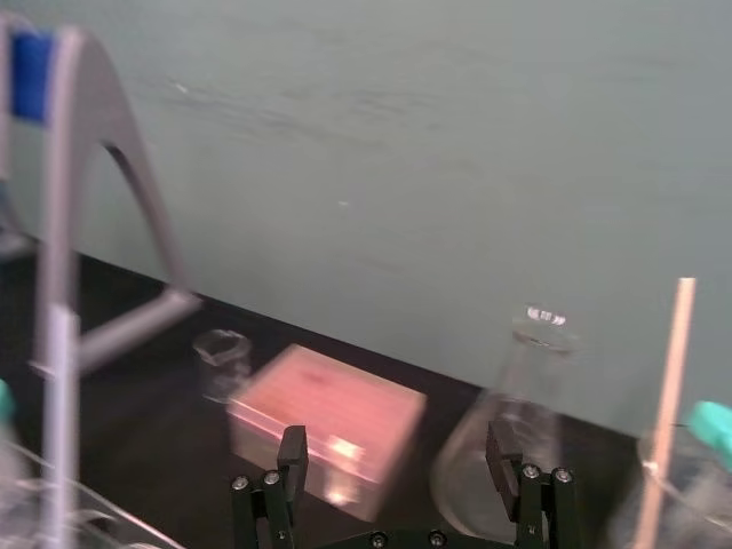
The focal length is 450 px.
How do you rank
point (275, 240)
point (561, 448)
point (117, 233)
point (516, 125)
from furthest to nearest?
point (117, 233) > point (275, 240) > point (516, 125) > point (561, 448)

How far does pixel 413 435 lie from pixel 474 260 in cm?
35.1

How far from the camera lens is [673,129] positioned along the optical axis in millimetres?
503

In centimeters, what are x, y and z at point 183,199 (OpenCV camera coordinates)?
(-35.4, -15.6, 84.9)

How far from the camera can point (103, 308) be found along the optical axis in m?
0.50

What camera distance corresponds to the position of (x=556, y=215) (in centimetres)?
59.1

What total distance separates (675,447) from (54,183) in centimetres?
46.9

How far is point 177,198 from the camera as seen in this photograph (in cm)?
85.6

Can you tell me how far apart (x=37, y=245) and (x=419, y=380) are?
1.811ft

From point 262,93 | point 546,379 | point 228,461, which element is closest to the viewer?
point 546,379

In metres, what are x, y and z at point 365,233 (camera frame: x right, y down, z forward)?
(-0.008, -0.077, 0.722)

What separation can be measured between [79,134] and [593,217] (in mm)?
558

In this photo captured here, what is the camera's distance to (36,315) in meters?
0.47

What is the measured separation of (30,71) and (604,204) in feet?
1.98

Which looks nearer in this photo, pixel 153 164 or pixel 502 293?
pixel 502 293

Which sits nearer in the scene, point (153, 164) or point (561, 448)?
point (561, 448)

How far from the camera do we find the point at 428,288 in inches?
28.11

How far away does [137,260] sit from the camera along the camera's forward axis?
961 mm

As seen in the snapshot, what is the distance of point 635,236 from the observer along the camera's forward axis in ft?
1.84

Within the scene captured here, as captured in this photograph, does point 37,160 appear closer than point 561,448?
No

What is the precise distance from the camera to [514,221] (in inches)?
24.29

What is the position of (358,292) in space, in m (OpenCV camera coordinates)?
(-0.021, 0.018, 0.774)

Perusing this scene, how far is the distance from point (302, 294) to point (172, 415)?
0.47 meters
